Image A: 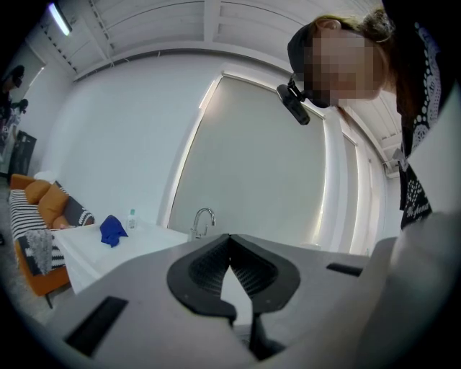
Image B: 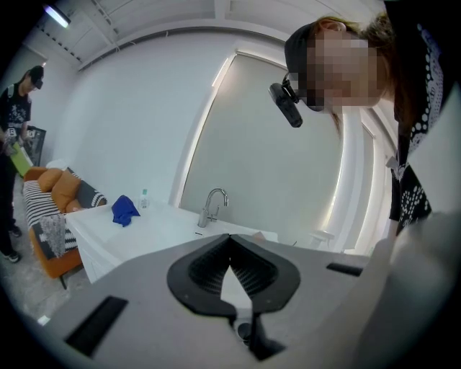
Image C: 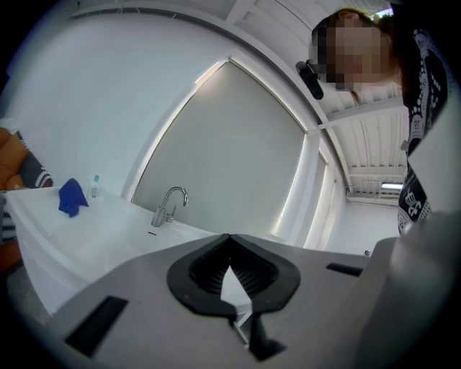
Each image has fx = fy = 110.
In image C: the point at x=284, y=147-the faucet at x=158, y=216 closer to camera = the faucet at x=158, y=216
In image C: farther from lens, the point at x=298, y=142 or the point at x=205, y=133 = the point at x=298, y=142
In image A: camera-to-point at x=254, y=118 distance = 101.9 cm
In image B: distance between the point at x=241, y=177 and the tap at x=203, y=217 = 43.6 cm
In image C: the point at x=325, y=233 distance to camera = 202.1 cm
